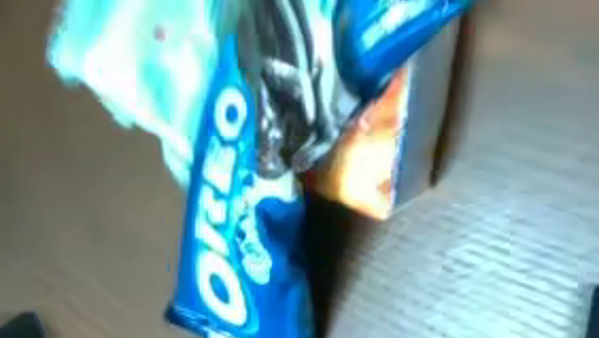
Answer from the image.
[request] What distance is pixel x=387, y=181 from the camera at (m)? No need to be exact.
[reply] about 0.18 meters
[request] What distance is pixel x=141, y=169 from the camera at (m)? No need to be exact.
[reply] about 0.28 meters
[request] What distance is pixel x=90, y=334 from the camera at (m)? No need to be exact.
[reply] about 0.33 meters
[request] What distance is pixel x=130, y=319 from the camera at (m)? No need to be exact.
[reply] about 0.31 meters
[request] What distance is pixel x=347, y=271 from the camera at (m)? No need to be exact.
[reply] about 0.23 meters
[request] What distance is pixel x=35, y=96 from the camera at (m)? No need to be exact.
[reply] about 0.31 meters
